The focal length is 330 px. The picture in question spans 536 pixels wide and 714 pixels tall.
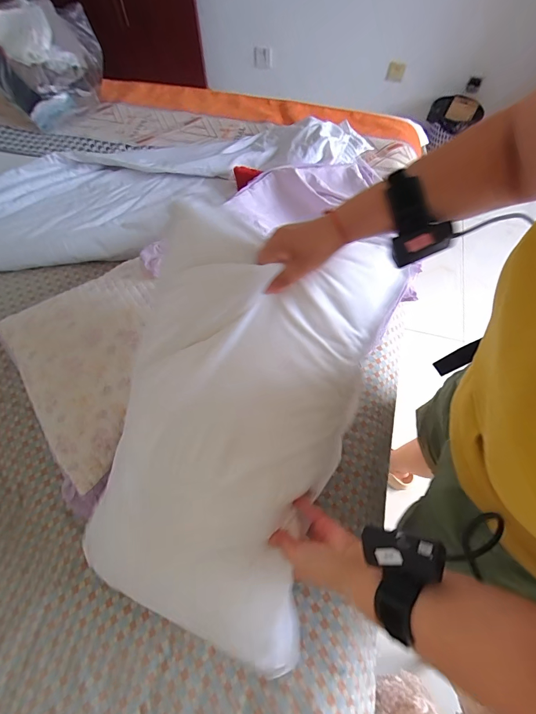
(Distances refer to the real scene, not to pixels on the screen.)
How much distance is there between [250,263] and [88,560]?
1.882 feet

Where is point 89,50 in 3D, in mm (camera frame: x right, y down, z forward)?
(-554, -952, 1025)

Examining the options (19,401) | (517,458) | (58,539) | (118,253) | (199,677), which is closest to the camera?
(517,458)

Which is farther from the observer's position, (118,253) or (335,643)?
(118,253)

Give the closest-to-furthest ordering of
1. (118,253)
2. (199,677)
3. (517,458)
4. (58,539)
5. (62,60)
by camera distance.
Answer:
1. (517,458)
2. (199,677)
3. (58,539)
4. (118,253)
5. (62,60)

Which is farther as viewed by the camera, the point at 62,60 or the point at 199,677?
the point at 62,60

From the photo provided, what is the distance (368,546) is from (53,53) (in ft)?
4.73

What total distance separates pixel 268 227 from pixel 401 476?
0.88 m

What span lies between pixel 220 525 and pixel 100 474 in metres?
0.31

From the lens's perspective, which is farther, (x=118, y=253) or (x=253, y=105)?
(x=253, y=105)

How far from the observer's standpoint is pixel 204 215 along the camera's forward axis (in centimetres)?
47.7

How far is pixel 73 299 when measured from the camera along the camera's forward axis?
2.127 ft

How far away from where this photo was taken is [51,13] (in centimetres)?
91.6

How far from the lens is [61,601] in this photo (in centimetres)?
55.0

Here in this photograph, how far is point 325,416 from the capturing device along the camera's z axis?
453mm

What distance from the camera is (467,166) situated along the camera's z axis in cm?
33.7

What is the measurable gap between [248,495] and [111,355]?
0.37m

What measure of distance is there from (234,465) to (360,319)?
269mm

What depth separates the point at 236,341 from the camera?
0.44 m

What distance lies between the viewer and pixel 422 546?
300 mm

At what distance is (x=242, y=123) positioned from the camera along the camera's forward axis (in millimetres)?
1099

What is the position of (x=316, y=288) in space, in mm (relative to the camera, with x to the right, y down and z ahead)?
(64, -91, 438)

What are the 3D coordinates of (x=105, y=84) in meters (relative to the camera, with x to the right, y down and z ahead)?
(-0.564, -0.947, 1.148)
